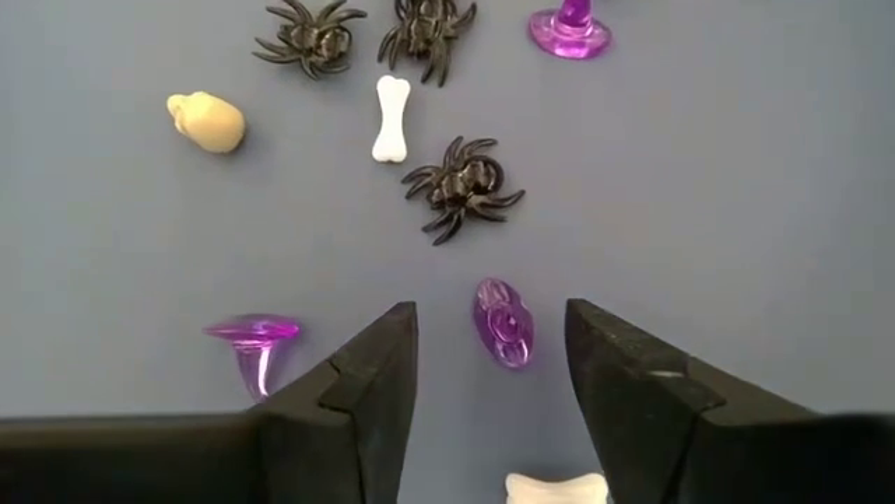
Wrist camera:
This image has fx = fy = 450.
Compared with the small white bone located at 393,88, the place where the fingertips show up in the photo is lower.
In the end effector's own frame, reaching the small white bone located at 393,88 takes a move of 3 centimetres to the left, 5 centimetres up and 4 centimetres forward.
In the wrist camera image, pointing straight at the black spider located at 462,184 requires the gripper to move up.
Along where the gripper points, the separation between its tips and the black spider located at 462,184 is 3 centimetres.
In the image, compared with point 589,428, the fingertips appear higher.
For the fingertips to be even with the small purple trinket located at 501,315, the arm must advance 1 centimetre.
